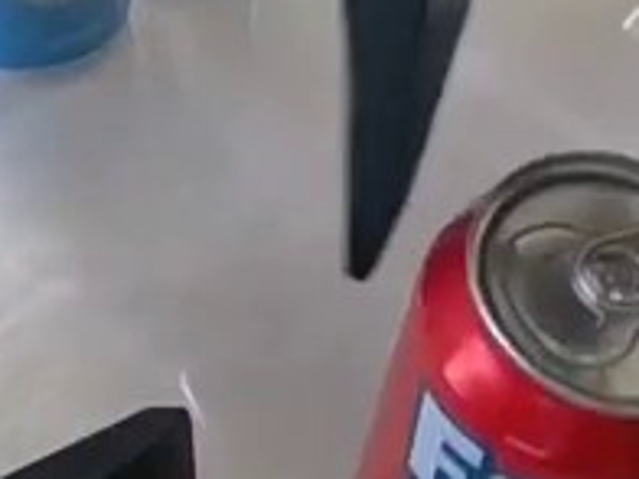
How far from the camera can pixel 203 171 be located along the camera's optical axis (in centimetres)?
34.3

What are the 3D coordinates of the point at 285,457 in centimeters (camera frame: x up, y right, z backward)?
(-6.0, -0.8, -29.2)

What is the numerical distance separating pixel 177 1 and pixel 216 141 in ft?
0.209

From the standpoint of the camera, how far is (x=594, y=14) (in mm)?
404

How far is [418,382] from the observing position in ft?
0.634

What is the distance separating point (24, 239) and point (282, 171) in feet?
0.266

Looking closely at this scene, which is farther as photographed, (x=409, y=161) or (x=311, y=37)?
(x=311, y=37)

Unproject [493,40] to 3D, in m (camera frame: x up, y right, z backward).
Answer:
(0.074, 0.066, -0.390)

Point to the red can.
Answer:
[555, 389]

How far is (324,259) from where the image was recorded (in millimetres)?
329

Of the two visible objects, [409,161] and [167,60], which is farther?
[167,60]

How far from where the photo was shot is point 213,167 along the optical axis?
1.130ft

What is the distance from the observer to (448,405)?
0.184 meters

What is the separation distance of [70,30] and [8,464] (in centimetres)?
13.6

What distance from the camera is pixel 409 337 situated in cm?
19.9

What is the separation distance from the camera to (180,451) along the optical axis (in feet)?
0.349

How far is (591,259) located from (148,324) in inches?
6.31
